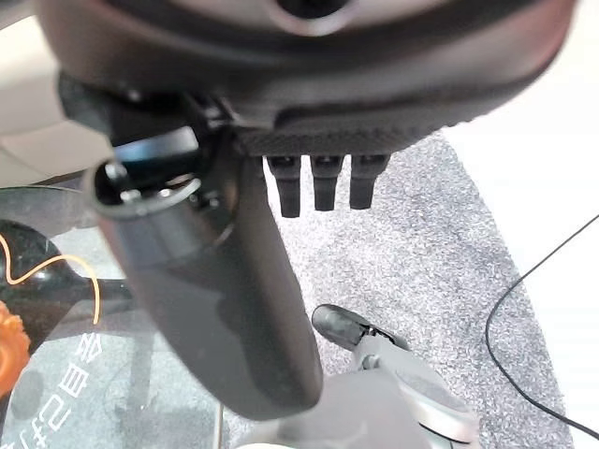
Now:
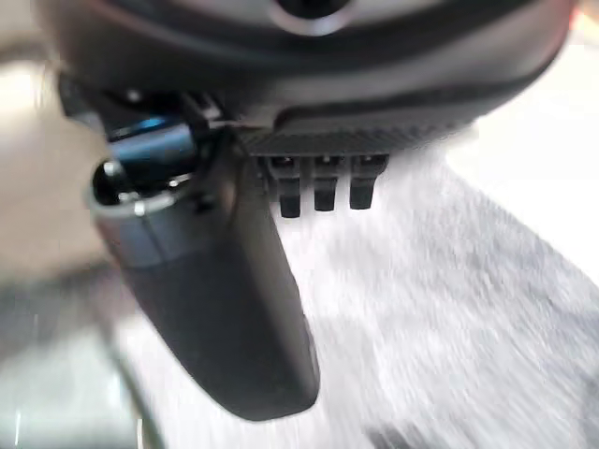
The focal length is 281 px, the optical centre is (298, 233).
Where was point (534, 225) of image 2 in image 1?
[477, 170]
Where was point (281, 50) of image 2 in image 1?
on the gripper
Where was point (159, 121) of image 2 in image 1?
moved
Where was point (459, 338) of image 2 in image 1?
[384, 246]
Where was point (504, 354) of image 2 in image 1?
[409, 261]
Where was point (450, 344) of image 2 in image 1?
[377, 250]
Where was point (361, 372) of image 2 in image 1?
[314, 260]
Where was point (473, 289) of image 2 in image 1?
[407, 215]
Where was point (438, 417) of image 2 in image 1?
[354, 290]
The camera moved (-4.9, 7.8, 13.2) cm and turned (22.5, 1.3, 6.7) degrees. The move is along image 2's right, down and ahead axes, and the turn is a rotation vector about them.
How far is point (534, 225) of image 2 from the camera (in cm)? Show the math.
In image 1: (477, 170)
Lens distortion: small
Corrected for the turn = (477, 170) rotated by (-22.5, -1.3, -6.7) degrees = (462, 262)
Disparity in x = 462 − 534 = -72 px
Pixels from centre = 462 − 298 = 164 px
Depth = (focal length × move right − pixels from centre × move ahead) / disparity = (281 × (-4.9) − 164 × 13.2) / (-72) = (-1376.9 − 2164.8) / (-72) = -3541.7 / (-72) = 49.2 cm
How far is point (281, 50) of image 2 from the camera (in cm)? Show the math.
In image 1: it moves with the camera, so can't triangulate
Estimated depth ≈ 4.2 cm
